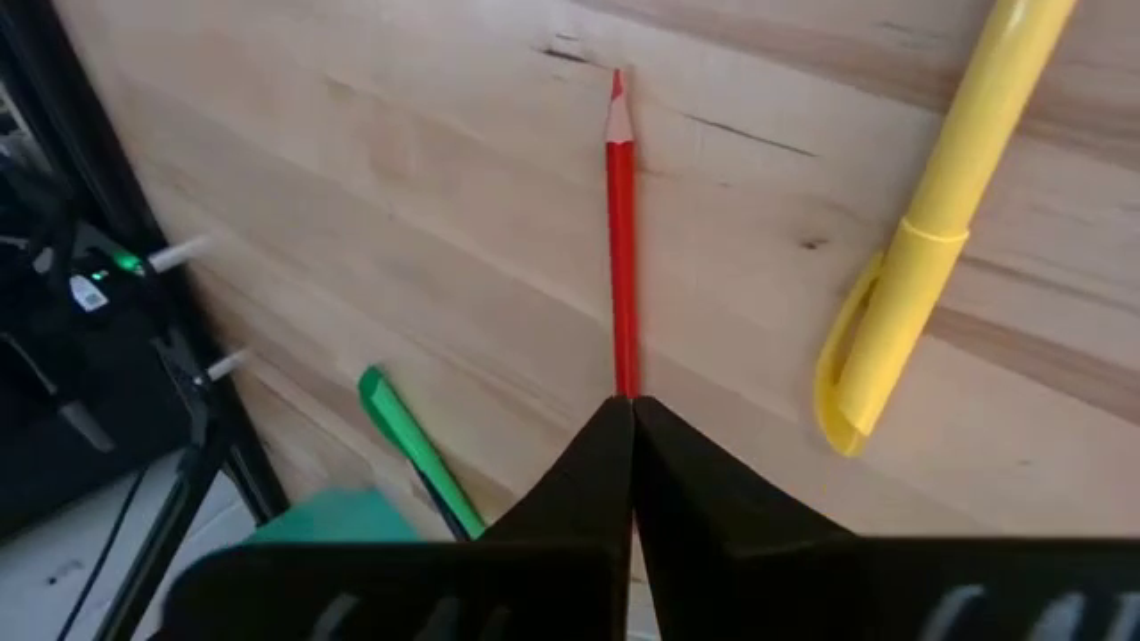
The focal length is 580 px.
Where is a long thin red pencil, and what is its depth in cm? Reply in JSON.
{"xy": [618, 127], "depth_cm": 13.8}
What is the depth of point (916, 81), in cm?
10.3
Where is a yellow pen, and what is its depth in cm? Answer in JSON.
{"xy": [903, 276], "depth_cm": 11.6}
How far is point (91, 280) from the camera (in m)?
0.388
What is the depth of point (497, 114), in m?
0.163
